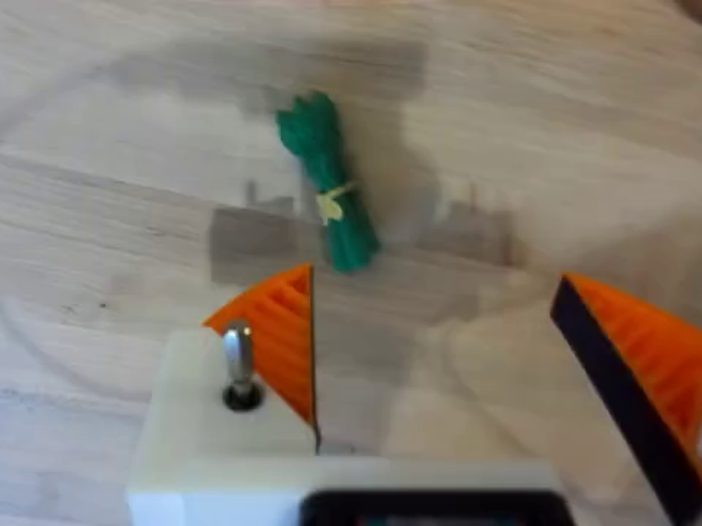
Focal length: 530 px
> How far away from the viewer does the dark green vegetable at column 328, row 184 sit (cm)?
29.4
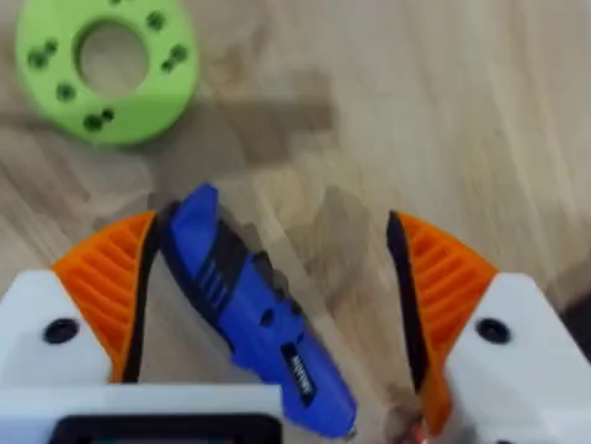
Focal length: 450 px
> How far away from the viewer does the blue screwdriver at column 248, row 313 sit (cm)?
26.8
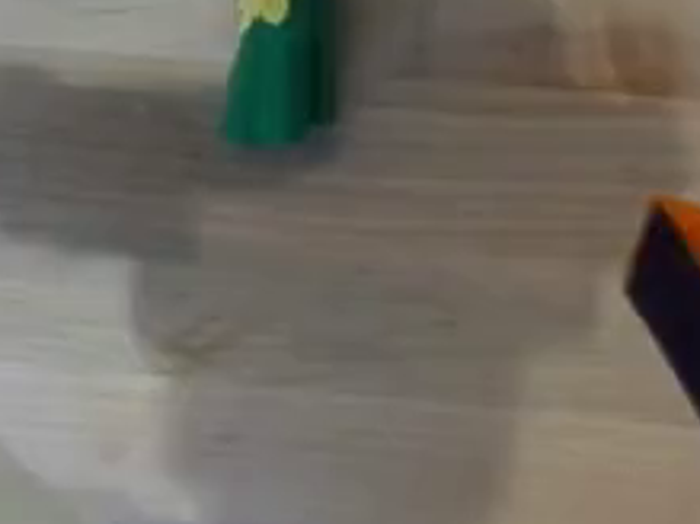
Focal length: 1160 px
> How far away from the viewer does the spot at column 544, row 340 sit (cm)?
34.6
